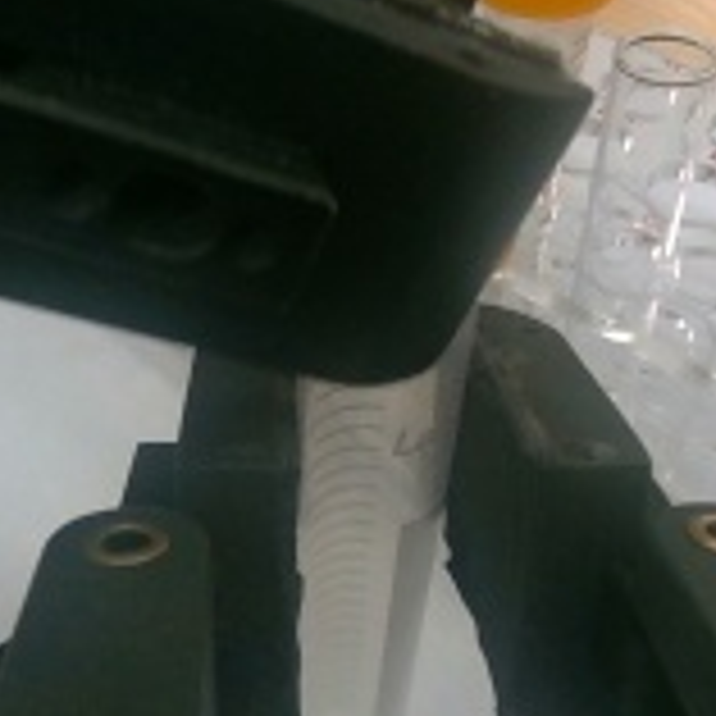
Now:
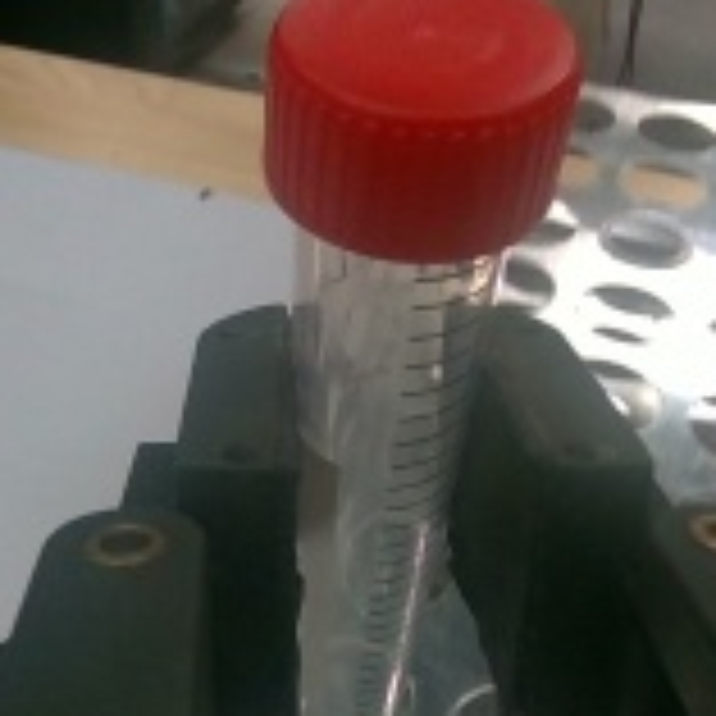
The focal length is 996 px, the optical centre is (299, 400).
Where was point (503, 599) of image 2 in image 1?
on the gripper
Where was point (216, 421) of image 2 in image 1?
on the gripper
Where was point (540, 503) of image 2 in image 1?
on the gripper
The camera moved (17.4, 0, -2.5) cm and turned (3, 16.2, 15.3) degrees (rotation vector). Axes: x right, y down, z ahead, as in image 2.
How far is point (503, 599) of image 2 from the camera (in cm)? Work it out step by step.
Match in image 1: it moves with the camera, so can't triangulate
Estimated depth ≈ 8.2 cm
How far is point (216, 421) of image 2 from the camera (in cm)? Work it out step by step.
Match in image 1: it moves with the camera, so can't triangulate
Estimated depth ≈ 8.0 cm
